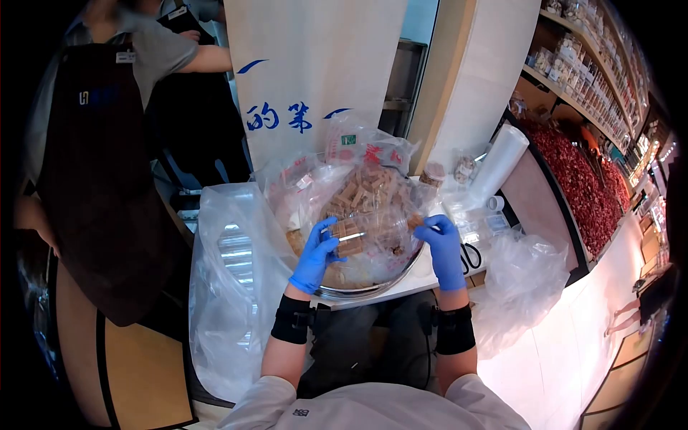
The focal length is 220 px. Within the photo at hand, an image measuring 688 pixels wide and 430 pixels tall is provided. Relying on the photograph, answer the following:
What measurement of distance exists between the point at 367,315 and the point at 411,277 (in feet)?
0.524

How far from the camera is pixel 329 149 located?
658mm

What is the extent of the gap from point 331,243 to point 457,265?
0.236 meters

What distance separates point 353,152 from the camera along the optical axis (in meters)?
0.686

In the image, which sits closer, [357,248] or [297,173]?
[357,248]

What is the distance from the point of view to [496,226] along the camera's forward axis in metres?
0.657

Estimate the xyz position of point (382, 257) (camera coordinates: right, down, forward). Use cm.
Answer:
(8.7, 11.2, 55.2)

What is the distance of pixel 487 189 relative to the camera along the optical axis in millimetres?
701

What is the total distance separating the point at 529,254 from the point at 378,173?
484 millimetres

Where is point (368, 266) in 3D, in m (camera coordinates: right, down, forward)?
(0.053, 0.140, 0.567)

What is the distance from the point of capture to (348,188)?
58.9 cm

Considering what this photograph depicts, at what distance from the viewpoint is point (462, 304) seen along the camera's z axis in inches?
13.47

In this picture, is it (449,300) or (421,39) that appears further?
(421,39)

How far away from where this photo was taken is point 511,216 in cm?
64.7

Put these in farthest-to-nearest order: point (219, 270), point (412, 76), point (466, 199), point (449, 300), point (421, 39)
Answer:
1. point (466, 199)
2. point (412, 76)
3. point (421, 39)
4. point (219, 270)
5. point (449, 300)

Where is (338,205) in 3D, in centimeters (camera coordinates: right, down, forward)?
(-2.6, -2.0, 57.4)

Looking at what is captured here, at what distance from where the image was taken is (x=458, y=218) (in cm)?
68.0

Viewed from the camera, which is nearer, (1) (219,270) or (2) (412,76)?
(1) (219,270)

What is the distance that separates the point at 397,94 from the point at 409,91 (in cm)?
6.9

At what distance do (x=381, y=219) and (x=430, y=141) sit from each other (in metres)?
0.338

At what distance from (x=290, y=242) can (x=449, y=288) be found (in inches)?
16.89

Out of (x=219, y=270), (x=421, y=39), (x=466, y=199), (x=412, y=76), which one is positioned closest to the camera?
(x=219, y=270)

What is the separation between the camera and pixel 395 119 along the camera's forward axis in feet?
2.709
